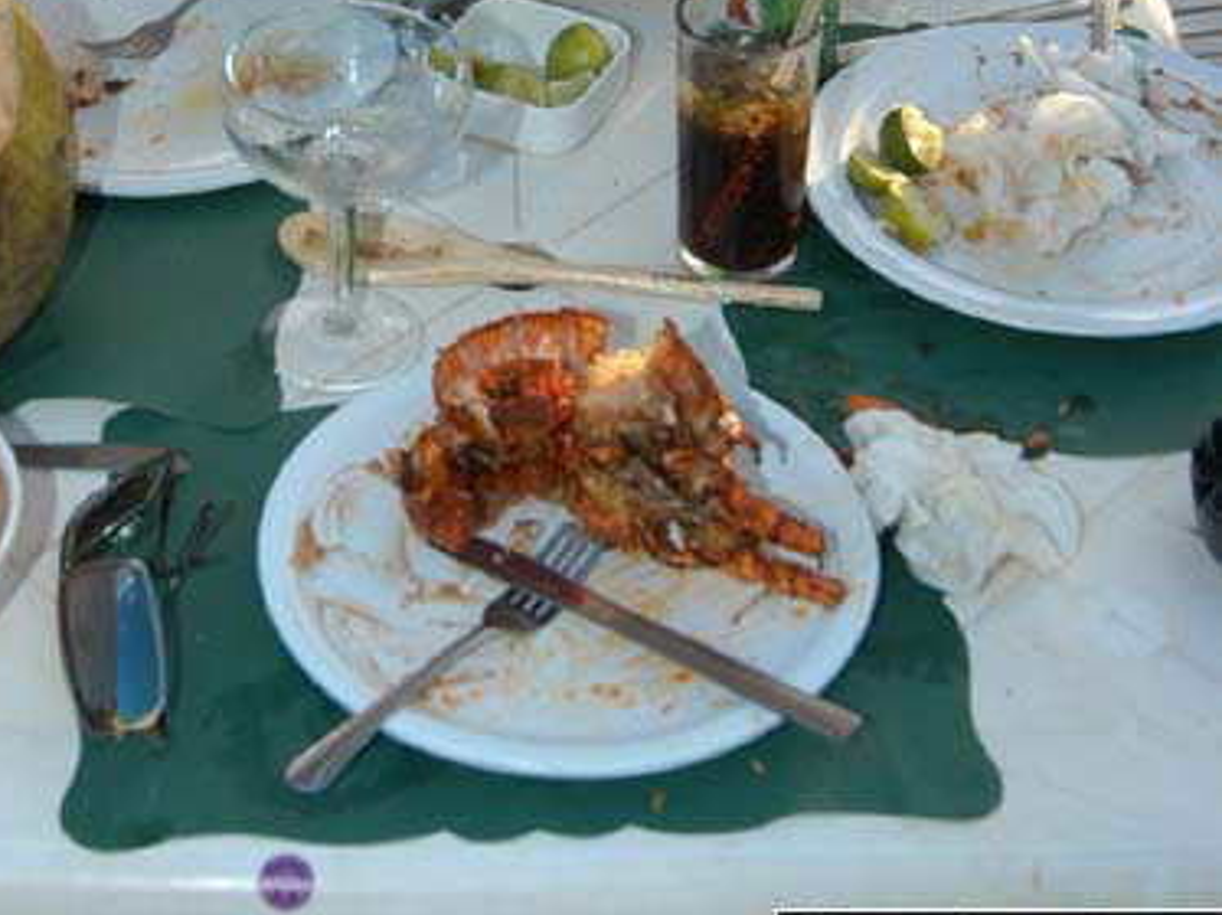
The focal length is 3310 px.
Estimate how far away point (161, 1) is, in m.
1.767
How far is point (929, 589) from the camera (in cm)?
138.4
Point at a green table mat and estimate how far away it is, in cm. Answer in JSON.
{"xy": [481, 805], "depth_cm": 129.4}
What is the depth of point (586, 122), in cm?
165.3
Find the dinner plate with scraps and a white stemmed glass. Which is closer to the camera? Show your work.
Dinner plate with scraps: at (573, 665), depth ~ 133.5 cm
White stemmed glass: at (344, 155), depth ~ 148.0 cm
Depths: 133.5 < 148.0
Closer to the camera: dinner plate with scraps
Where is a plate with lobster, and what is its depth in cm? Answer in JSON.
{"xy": [625, 482], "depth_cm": 138.5}
